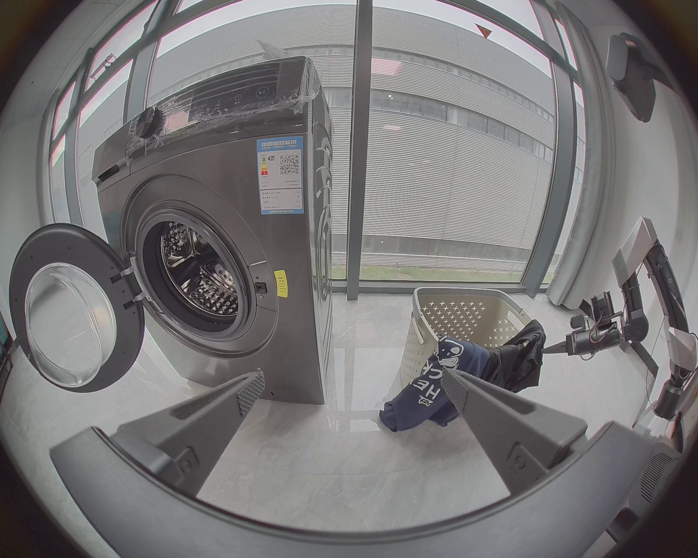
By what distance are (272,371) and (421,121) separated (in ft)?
4.22

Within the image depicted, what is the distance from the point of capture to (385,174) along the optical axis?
93.4cm

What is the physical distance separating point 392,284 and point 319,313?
877 millimetres

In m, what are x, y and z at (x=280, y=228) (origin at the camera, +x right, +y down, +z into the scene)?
(-0.106, -0.078, 0.277)

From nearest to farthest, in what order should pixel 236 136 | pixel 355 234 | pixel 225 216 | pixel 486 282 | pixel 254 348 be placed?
pixel 236 136 → pixel 225 216 → pixel 254 348 → pixel 355 234 → pixel 486 282

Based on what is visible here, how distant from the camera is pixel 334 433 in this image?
1.584ft

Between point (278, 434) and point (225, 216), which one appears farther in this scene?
point (278, 434)

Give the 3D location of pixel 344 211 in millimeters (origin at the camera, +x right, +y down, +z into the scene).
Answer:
(-21, -357, 966)

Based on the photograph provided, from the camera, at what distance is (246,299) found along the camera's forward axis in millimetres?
347

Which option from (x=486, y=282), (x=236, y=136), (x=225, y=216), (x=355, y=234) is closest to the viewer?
(x=236, y=136)

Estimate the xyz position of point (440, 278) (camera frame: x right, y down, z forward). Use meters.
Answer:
(0.646, -0.004, 1.260)

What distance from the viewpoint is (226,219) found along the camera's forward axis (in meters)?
0.28

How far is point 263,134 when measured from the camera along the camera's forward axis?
207 millimetres

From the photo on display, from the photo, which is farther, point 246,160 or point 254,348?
point 254,348

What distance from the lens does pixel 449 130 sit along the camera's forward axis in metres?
0.80

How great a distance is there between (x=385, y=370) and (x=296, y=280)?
57.9cm

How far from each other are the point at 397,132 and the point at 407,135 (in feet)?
0.18

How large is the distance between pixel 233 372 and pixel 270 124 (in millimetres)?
608

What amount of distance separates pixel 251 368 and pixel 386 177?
1.05 meters

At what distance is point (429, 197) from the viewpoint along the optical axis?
995 mm

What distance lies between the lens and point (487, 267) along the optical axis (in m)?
1.23

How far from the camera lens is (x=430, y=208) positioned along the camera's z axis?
3.368 feet

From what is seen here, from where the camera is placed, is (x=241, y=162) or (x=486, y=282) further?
(x=486, y=282)
